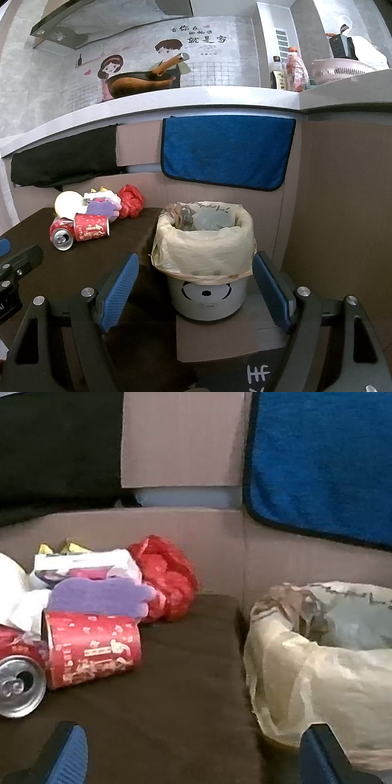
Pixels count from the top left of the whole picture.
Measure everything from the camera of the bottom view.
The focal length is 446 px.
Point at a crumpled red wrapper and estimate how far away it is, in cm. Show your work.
Position in the image: (168, 575)
Opposite edges: (156, 535), (175, 621)
Apparent size = sqrt((175 - 156)^2 + (621 - 535)^2) = 88 px
Real size: about 10.3 cm
Depth = focal length * real size / apparent size = 446 * 10.3 / 88 = 52.2 cm
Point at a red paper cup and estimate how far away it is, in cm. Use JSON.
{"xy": [92, 648], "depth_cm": 37.1}
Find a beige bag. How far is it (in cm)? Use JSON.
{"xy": [357, 674], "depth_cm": 35.9}
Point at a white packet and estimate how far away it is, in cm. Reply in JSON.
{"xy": [85, 561], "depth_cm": 45.2}
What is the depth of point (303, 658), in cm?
38.3
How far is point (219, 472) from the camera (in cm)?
51.1
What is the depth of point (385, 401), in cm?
45.0
